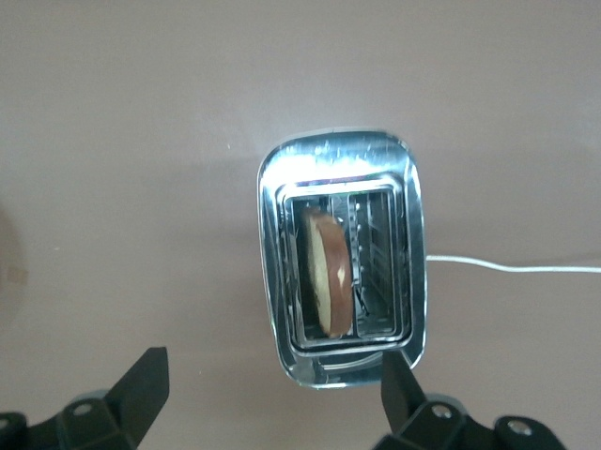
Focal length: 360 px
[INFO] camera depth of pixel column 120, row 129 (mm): 504
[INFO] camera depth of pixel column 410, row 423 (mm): 103
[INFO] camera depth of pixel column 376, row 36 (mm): 490
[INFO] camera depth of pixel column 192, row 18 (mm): 486
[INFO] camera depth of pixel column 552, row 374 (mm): 556
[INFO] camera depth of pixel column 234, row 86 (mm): 497
